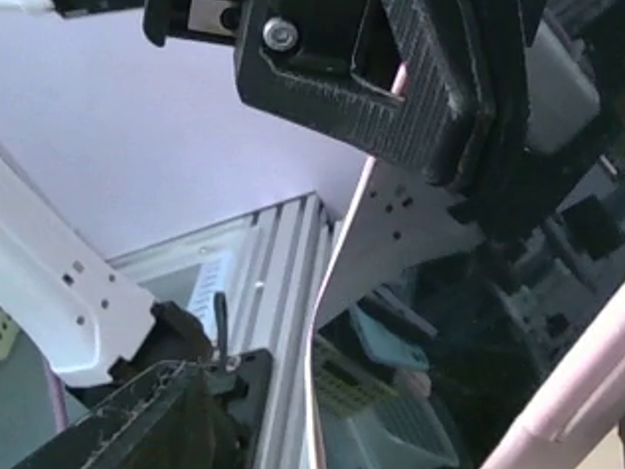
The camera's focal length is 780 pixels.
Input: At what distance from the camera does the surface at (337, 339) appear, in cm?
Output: 16.9
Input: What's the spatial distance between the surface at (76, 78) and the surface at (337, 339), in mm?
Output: 700
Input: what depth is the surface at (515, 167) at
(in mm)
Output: 104
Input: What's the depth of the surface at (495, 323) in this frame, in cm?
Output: 10.5
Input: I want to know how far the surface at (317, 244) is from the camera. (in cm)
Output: 78.9
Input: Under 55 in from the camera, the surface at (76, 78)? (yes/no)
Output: yes
